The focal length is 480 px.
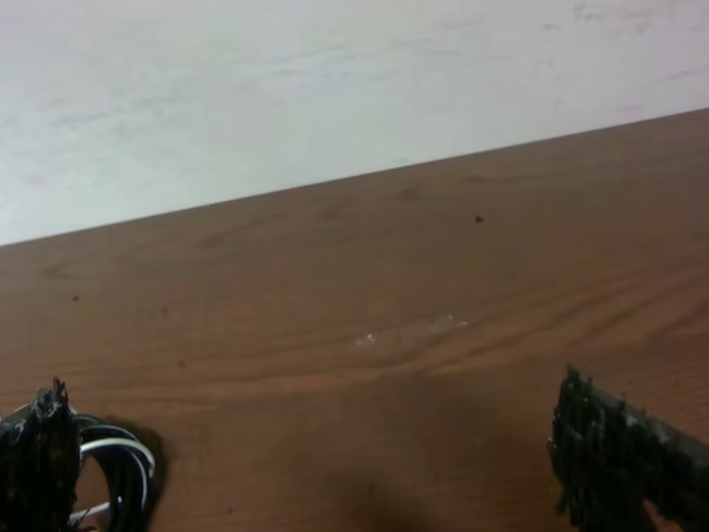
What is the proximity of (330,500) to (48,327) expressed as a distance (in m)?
0.339

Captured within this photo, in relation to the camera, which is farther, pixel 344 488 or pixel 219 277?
pixel 219 277

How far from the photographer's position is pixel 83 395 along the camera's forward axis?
1.145 feet

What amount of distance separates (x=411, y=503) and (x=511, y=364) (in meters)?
0.117

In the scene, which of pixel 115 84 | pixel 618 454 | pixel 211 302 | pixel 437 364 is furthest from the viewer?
pixel 115 84

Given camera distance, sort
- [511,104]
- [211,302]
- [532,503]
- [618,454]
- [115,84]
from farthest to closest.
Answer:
[511,104]
[115,84]
[211,302]
[532,503]
[618,454]

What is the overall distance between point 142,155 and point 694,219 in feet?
1.852

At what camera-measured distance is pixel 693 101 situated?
62.2 centimetres

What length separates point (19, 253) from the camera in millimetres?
581

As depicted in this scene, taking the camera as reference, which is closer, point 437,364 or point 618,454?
point 618,454

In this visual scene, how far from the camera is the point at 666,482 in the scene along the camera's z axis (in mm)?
71

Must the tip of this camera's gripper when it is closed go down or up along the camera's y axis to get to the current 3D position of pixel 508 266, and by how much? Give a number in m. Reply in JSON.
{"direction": "up", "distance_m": 0.034}

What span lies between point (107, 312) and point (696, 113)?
0.707 meters

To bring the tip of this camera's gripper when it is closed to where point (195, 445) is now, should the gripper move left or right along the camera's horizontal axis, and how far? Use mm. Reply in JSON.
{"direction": "left", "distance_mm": 92}

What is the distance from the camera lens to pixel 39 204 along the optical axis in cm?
57.2

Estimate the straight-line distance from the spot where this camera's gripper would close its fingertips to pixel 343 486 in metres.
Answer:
0.190

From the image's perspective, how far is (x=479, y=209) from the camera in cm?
49.9

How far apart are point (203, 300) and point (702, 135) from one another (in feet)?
1.847

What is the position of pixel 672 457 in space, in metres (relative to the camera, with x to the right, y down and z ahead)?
(0.044, 0.027, 0.072)

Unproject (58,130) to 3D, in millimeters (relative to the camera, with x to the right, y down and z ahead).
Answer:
(-350, -160, 529)

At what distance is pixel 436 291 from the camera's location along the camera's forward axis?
395 mm

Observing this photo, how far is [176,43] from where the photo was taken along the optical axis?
50.1 cm

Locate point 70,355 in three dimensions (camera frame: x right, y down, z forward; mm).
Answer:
(-248, 78, 393)

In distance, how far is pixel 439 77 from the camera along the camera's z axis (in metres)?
0.563

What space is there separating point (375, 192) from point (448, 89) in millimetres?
147

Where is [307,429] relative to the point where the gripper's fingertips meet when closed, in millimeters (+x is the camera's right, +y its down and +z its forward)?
(-19, 68, 204)

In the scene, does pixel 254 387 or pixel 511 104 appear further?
pixel 511 104
